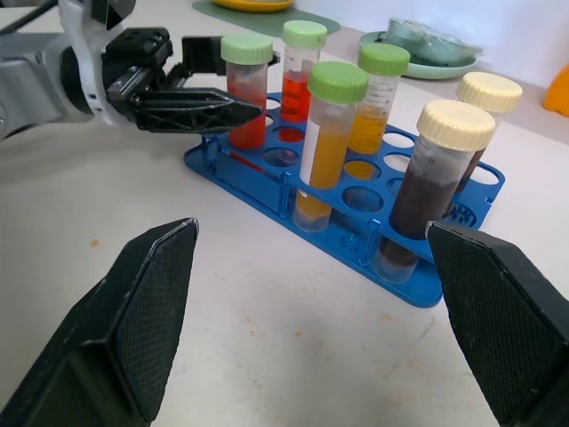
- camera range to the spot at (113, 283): 0.063 m
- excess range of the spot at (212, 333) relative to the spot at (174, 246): 0.122 m
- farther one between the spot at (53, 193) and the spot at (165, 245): the spot at (53, 193)
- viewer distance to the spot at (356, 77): 0.188 m
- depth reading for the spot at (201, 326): 0.207 m
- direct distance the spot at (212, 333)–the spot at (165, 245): 0.142 m
